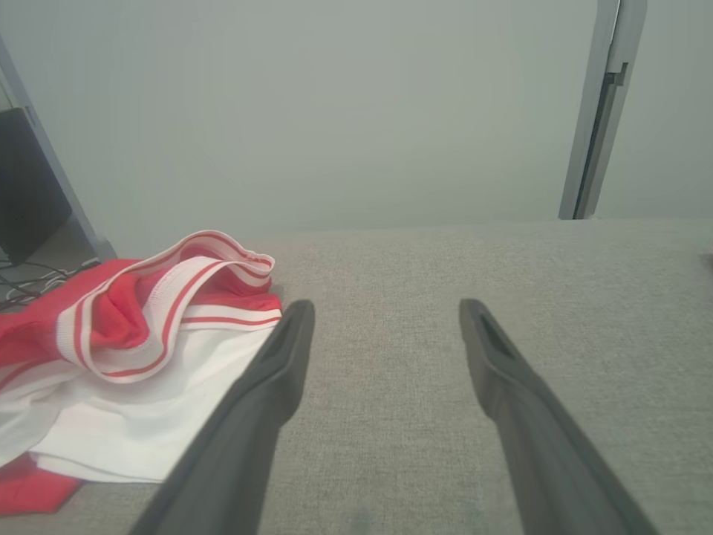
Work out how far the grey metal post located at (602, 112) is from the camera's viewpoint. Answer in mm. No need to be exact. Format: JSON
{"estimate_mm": 570}
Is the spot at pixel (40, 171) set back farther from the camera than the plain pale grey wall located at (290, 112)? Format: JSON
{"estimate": true}
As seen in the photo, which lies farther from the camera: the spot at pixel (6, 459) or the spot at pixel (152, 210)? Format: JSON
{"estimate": "spot at pixel (152, 210)"}
